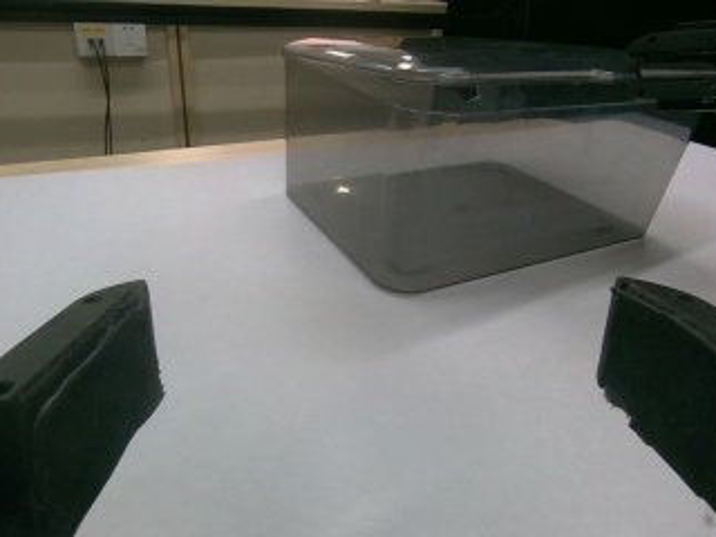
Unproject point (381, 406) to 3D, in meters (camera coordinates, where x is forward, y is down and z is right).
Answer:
(0.199, 0.056, 0.009)

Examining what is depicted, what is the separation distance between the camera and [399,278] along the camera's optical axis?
26.0cm

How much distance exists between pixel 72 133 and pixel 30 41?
0.776 ft

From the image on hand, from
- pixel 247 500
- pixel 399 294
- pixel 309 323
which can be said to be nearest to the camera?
pixel 247 500

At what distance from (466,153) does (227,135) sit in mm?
1441

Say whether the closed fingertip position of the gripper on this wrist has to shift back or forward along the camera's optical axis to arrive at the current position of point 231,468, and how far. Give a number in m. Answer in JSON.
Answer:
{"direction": "forward", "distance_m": 0.053}

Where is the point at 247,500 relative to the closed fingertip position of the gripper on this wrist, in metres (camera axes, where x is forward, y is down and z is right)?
(0.044, 0.069, -0.040)

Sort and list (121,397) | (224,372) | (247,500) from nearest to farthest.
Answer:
(121,397)
(247,500)
(224,372)

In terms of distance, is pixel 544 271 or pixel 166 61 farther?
pixel 166 61

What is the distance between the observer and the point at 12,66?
1.129 meters

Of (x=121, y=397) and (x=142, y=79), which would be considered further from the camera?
(x=142, y=79)

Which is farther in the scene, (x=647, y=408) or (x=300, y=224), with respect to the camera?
(x=300, y=224)

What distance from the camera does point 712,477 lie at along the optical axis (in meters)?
0.074

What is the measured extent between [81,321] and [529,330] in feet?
0.729

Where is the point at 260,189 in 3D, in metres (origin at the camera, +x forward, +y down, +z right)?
(0.371, -0.061, -0.075)

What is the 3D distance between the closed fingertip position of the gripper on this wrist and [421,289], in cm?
15.7

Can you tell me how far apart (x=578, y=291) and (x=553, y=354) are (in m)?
0.066

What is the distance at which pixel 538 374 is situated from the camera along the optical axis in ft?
0.733

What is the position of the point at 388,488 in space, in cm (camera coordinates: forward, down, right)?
(16.7, 7.6, 1.0)

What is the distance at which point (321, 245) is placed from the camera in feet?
1.003

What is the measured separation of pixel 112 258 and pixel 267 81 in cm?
138.6

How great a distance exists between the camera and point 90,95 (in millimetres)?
1250

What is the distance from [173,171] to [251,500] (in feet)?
0.975

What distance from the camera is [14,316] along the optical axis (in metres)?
0.222

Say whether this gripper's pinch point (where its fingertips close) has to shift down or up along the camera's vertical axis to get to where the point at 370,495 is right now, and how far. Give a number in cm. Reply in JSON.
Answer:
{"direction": "down", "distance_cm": 6.9}

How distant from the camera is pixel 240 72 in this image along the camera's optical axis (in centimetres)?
146.2

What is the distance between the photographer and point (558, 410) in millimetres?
206
